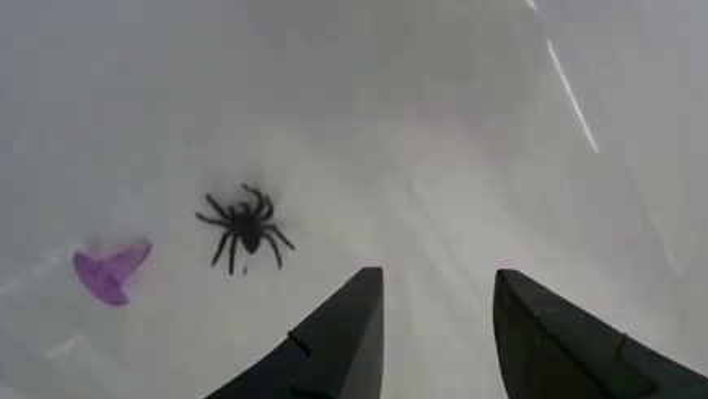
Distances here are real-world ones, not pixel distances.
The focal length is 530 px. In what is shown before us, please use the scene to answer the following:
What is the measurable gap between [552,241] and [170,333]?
0.478 ft

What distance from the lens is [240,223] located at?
18.6cm

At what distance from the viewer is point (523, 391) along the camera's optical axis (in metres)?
0.086

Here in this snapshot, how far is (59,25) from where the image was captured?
0.164 m

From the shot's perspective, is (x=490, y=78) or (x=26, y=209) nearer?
(x=490, y=78)

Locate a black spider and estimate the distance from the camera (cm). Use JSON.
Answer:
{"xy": [244, 225], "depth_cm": 18.7}

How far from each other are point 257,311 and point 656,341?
6.20 inches

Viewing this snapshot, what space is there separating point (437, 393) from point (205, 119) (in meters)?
0.138

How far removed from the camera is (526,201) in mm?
180

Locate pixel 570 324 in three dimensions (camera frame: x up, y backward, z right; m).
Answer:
(-0.019, -0.077, 0.033)

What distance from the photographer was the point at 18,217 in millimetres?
188

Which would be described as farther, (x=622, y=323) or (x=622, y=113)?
(x=622, y=323)

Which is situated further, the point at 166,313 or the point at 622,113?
the point at 166,313

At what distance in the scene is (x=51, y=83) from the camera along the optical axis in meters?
0.171

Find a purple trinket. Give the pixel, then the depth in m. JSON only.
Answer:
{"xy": [108, 272], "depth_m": 0.195}

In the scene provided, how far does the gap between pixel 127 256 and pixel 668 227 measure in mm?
193

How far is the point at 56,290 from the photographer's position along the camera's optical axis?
0.199 meters

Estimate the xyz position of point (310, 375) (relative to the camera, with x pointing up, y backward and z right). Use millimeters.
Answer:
(-21, -64, -5)

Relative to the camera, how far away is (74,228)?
18.9 cm
